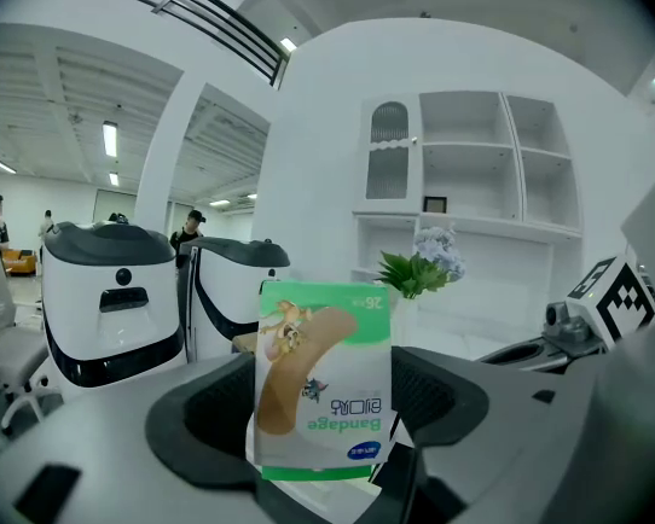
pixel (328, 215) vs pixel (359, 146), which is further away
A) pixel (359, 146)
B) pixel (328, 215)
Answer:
B
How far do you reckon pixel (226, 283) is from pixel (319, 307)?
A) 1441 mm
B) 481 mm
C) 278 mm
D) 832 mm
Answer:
D
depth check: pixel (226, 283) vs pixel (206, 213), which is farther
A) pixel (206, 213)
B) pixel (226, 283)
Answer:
A
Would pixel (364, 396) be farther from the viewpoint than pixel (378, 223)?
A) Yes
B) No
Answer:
B
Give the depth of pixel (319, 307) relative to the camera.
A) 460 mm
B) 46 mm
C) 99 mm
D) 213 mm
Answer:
C
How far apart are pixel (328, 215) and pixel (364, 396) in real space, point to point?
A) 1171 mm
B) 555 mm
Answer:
A
